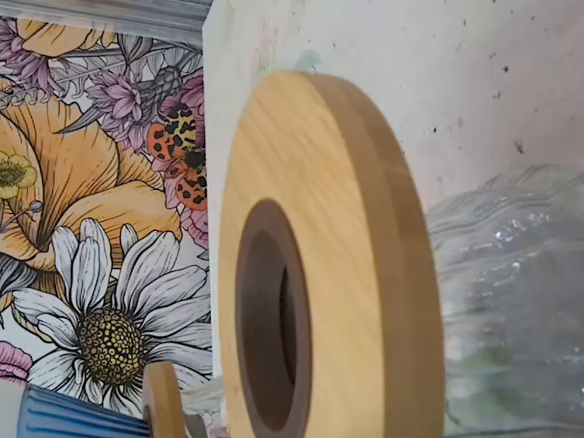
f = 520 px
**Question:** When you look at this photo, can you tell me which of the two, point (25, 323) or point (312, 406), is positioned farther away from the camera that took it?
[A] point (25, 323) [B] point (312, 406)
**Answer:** [A] point (25, 323)

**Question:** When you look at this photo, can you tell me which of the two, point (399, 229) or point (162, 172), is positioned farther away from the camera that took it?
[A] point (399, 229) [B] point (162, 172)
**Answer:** [B] point (162, 172)

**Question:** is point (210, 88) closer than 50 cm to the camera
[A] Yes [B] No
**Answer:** [B] No

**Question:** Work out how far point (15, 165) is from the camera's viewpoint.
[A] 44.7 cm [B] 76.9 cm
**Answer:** [B] 76.9 cm

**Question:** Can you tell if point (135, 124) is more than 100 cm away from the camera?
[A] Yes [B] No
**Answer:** [B] No

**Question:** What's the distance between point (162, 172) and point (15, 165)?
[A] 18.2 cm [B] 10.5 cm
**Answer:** [A] 18.2 cm

